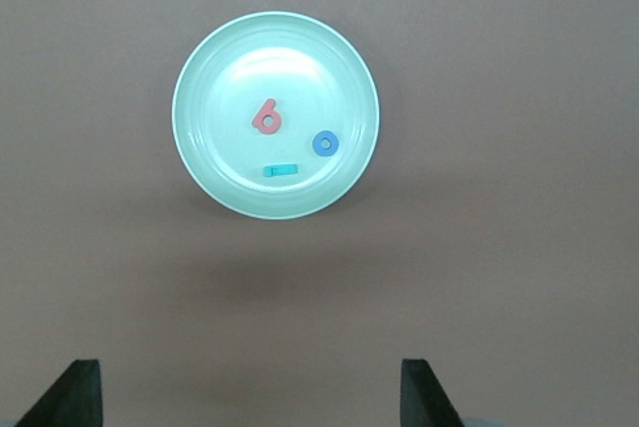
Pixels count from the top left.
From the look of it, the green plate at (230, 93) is 497 millimetres from the camera.
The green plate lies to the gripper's left.
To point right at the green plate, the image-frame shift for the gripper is up.
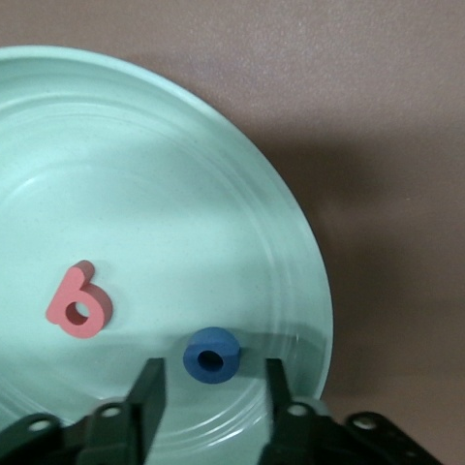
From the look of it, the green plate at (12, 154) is 143 millimetres from the camera.
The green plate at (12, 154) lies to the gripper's left.
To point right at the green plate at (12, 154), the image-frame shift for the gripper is up.
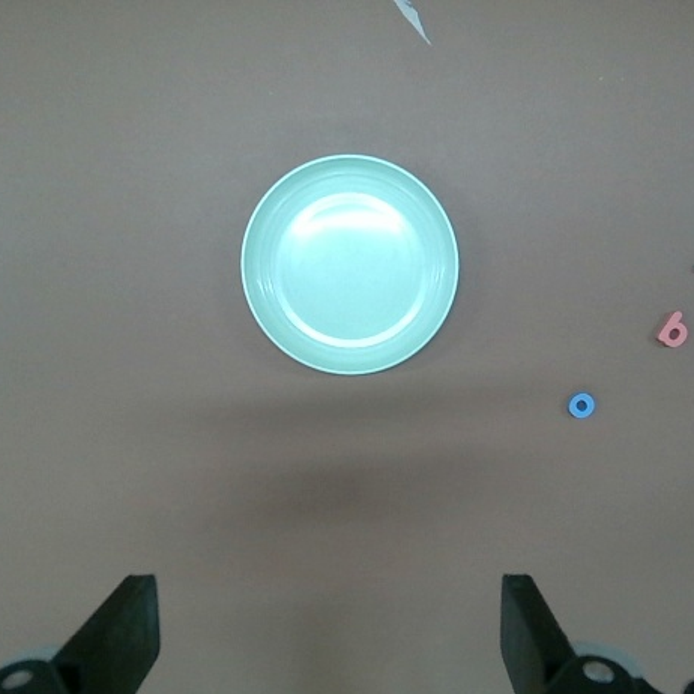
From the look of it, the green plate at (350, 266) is 542 millimetres from the camera.
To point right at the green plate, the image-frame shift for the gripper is up.
